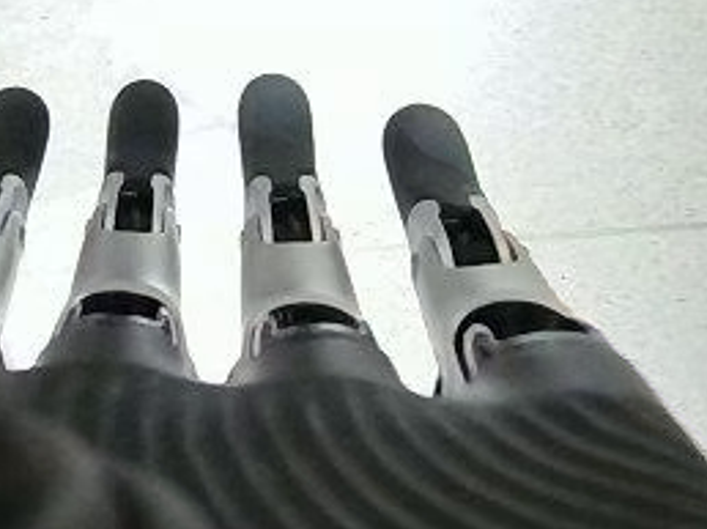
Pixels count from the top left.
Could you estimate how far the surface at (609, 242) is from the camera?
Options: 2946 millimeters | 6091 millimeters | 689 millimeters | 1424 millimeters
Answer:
689 millimeters
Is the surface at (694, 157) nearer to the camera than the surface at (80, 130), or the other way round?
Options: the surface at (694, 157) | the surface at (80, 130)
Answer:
the surface at (80, 130)
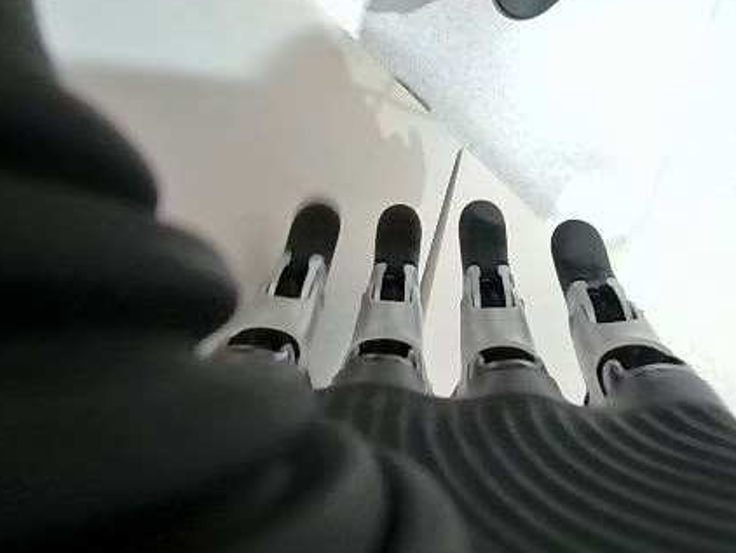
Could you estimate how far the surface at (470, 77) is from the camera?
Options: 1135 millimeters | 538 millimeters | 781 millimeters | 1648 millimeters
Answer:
538 millimeters
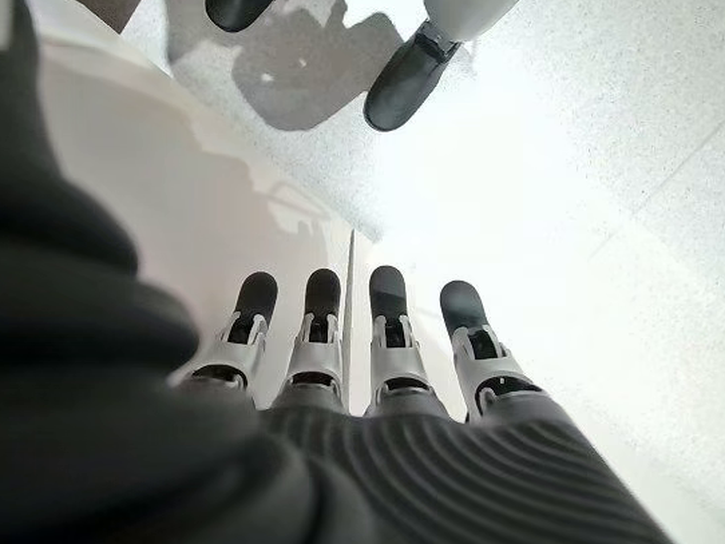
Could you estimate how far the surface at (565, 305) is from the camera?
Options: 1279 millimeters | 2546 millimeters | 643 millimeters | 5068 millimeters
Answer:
643 millimeters
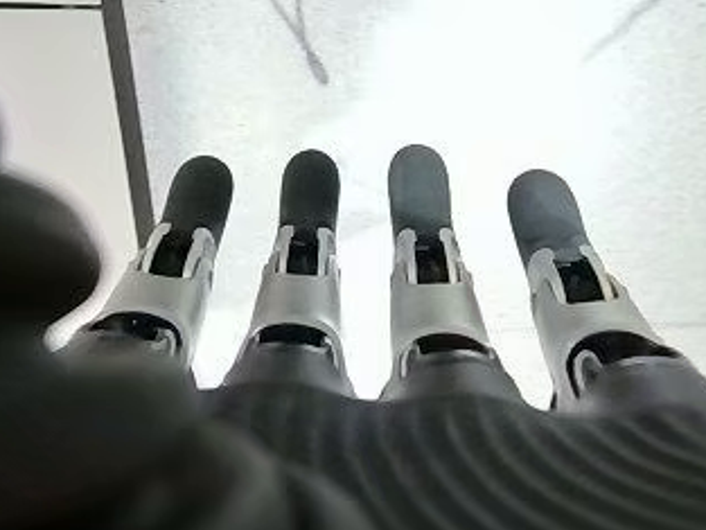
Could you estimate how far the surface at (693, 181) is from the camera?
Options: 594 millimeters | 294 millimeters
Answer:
594 millimeters
